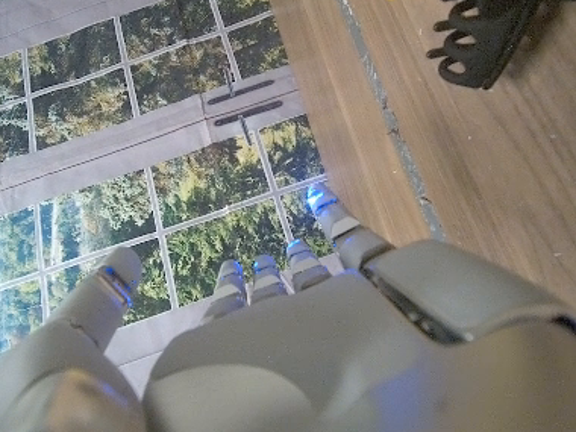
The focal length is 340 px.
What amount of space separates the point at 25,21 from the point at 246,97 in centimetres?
51.4

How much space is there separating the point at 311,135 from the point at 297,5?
18.4 cm

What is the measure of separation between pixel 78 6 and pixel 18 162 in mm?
335

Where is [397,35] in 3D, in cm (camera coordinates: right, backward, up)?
(7.8, -25.5, 12.1)

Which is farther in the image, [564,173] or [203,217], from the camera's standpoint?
[203,217]

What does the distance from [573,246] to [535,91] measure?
0.214 ft

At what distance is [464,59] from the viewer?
6.13 inches

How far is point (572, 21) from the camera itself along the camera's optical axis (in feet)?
0.459

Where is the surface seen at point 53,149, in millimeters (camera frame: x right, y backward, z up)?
(-424, -569, 111)

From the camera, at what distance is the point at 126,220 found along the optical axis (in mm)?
533

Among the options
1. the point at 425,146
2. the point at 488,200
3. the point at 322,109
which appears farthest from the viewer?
the point at 322,109

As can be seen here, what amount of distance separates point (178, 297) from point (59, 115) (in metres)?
0.396

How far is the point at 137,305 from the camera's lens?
1.623 ft

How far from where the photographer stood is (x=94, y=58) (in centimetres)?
62.8

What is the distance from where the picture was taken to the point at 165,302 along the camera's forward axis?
49.9cm

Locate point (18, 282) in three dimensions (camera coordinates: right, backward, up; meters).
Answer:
(-0.429, -0.497, -0.098)

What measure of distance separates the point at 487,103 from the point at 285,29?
0.470m

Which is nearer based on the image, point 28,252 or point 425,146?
point 425,146

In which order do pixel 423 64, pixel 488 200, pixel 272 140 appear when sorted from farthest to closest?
1. pixel 272 140
2. pixel 423 64
3. pixel 488 200

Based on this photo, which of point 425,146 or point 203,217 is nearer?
point 425,146

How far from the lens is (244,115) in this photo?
593mm

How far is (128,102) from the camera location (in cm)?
59.9

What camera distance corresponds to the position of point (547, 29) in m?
0.149
